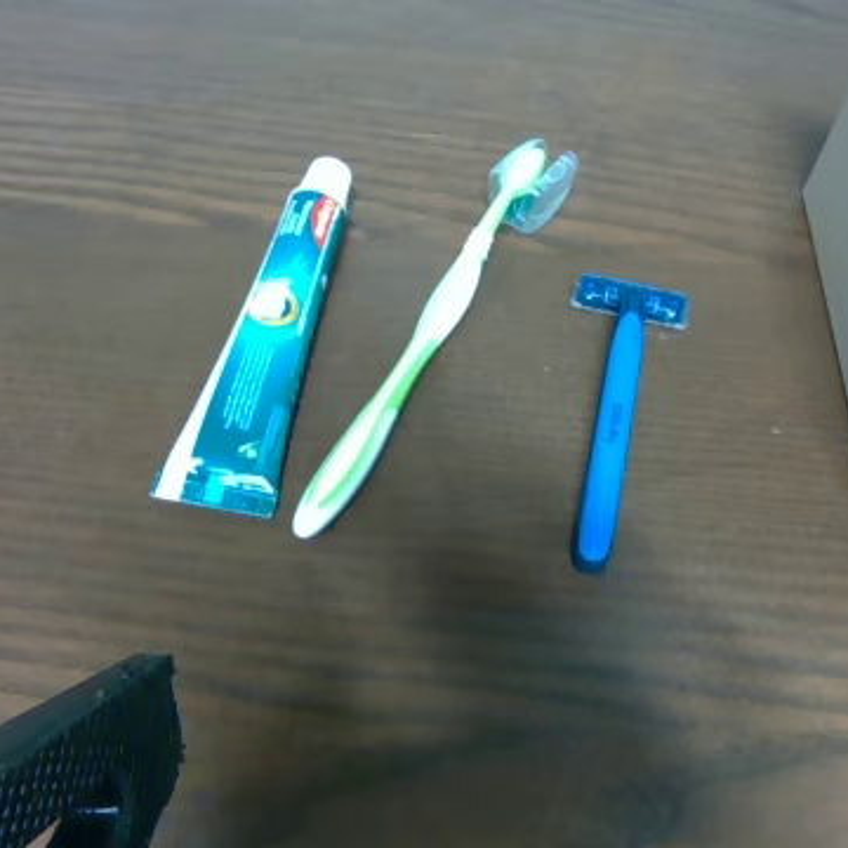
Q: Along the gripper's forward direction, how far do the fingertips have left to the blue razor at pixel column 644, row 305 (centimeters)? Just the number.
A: 20.0
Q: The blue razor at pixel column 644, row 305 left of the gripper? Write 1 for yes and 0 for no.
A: 0
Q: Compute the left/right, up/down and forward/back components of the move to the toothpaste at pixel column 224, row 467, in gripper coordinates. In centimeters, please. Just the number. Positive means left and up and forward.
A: (8.7, -3.5, 12.0)
